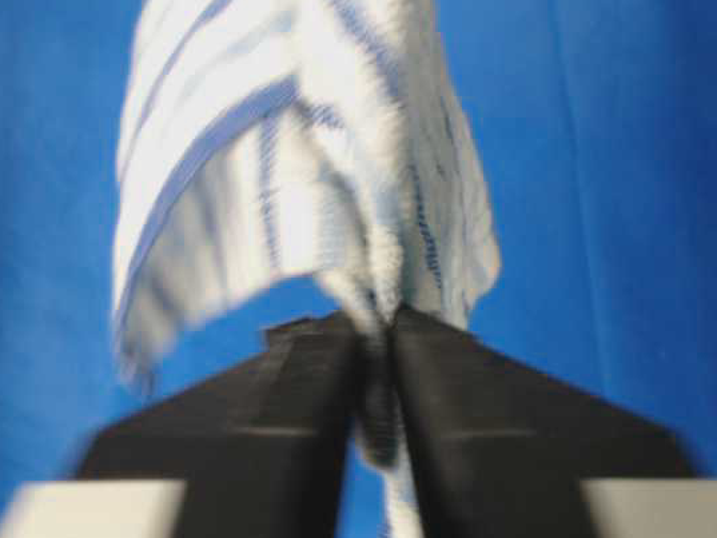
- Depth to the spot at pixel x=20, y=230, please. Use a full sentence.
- The camera sees the spot at pixel x=20, y=230 at a depth of 530 mm.
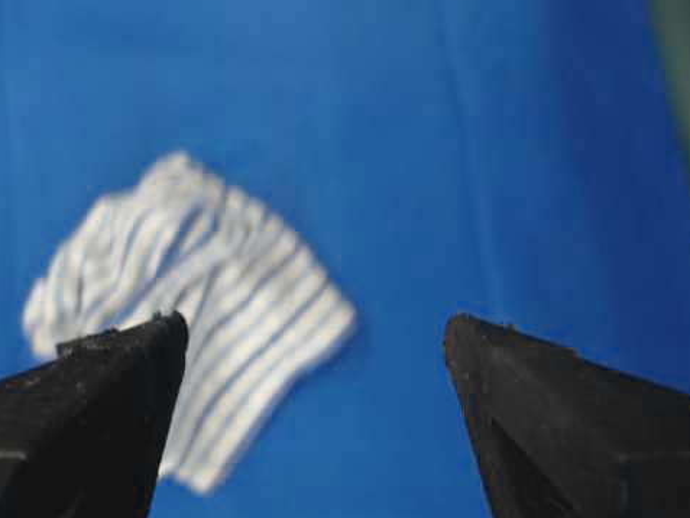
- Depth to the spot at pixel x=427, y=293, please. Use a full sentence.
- The camera sees the spot at pixel x=427, y=293 at a depth of 566 mm.
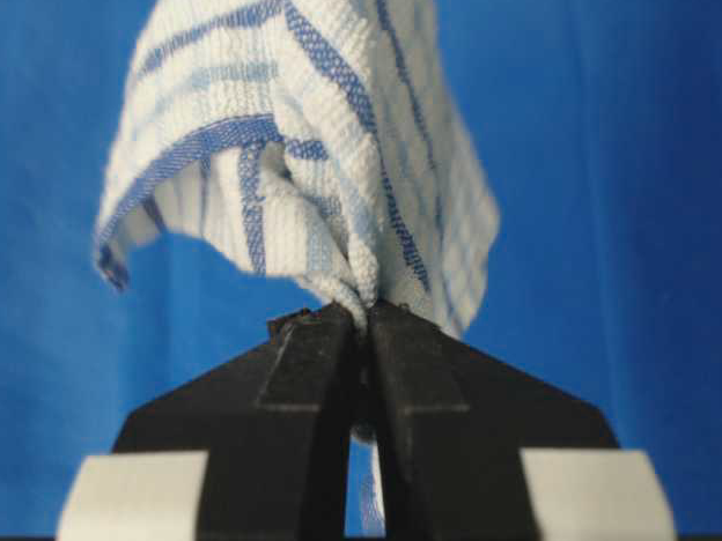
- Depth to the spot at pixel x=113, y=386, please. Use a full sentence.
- The camera sees the spot at pixel x=113, y=386 at a depth of 438 mm.
